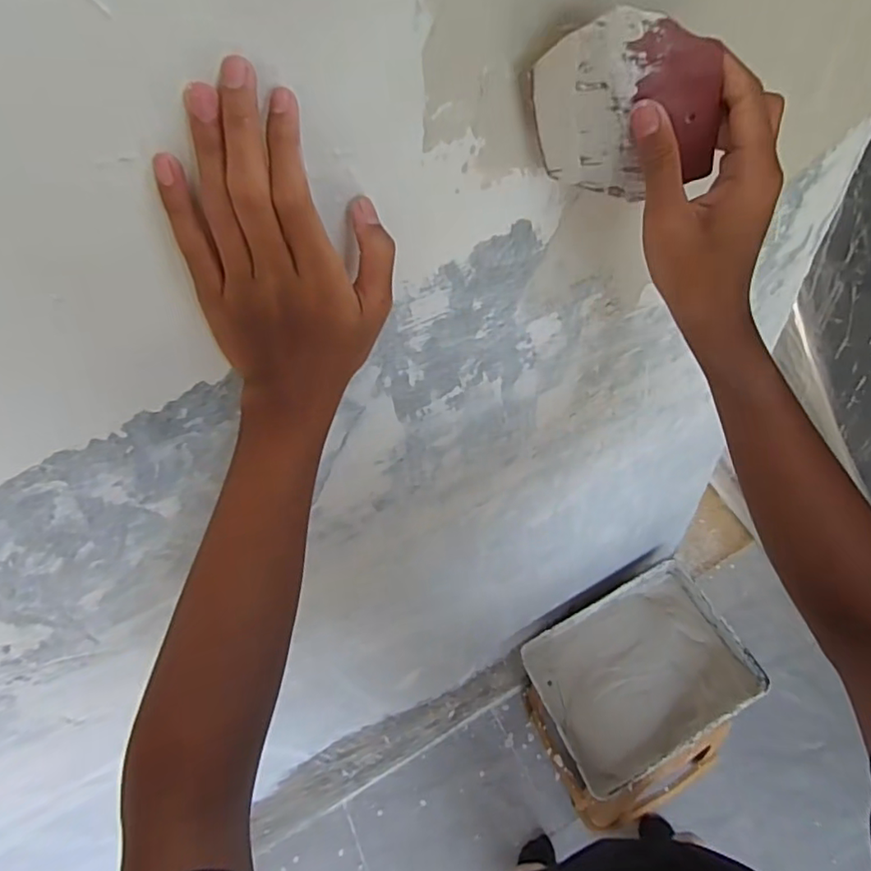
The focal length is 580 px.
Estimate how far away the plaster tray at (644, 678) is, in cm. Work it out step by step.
Edge pixels: (557, 734), (729, 626)
Physical size parallel to the image plane ≈ 37.0 cm
Size in the image = √((729 − 557)² + (734 − 626)²) = 203 px
Depth = focal length × physical size / size in the image = 580 × 37.0 / 203 = 105.7 cm
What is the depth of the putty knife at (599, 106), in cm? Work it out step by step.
Edge pixels: (627, 6), (628, 201)
Physical size parallel to the image plane ≈ 10.4 cm
Size in the image = √((628 − 627)² + (201 − 6)²) = 195 px
Depth = focal length × physical size / size in the image = 580 × 10.4 / 195 = 30.9 cm
